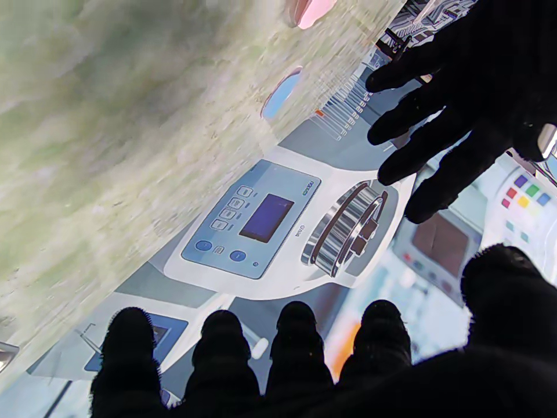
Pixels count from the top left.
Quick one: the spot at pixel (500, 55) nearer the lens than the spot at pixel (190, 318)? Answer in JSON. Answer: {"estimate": true}
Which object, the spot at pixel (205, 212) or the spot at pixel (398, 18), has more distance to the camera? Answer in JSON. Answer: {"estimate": "spot at pixel (398, 18)"}
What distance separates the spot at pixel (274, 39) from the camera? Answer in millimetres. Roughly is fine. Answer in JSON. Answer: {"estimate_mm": 297}
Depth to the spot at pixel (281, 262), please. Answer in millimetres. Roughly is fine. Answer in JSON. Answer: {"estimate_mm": 669}
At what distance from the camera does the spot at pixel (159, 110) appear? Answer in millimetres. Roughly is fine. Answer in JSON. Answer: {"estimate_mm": 224}
